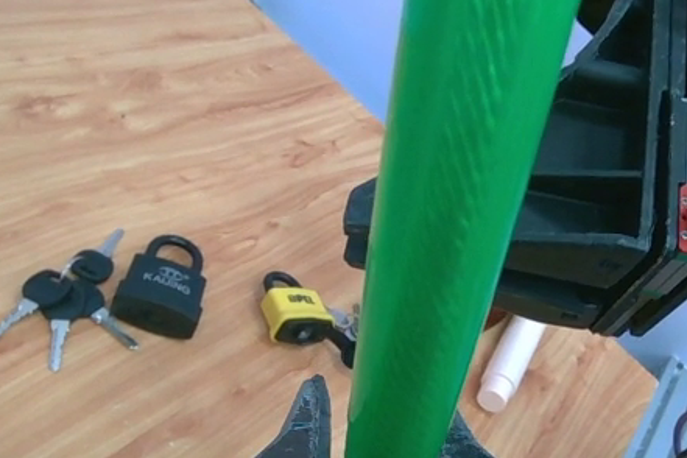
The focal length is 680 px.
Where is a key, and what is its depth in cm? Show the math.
Position in the image: (95, 306)
Edge pixels: (79, 281), (121, 343)
Size in pixels = √((121 − 79)² + (343 − 281)²) = 75 px
Physical size ≈ 5.1 cm
Depth = focal length × physical size / size in pixels = 680 × 5.1 / 75 = 46.2 cm
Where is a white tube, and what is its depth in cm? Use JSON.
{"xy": [517, 357], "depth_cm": 59.5}
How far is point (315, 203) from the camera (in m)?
0.638
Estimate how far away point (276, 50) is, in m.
0.781
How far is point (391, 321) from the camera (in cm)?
7.0
